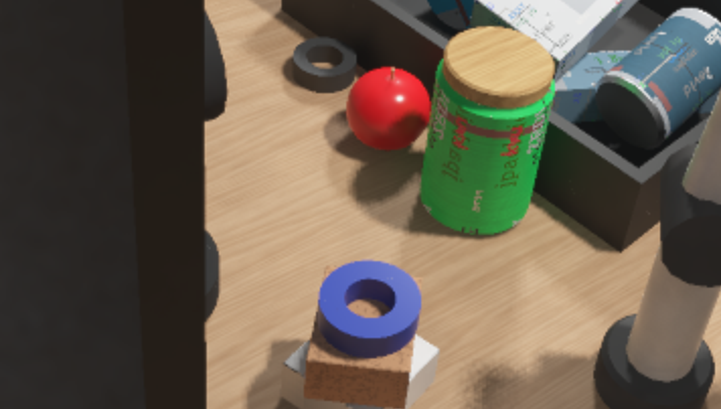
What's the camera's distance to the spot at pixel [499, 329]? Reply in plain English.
The distance from the camera to the spot at pixel [499, 329] is 89.1 centimetres.
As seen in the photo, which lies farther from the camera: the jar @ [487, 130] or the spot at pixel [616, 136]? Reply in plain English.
In this photo, of the jar @ [487, 130] and the spot at pixel [616, 136], the more distant one is the spot at pixel [616, 136].
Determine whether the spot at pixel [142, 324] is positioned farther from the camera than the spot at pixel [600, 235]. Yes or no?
no
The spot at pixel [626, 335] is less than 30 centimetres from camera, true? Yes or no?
no
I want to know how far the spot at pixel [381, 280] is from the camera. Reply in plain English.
The spot at pixel [381, 280] appears at a camera distance of 79.3 centimetres.
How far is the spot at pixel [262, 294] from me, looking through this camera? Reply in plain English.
From where the picture was taken, the spot at pixel [262, 294] is about 90.1 centimetres away.
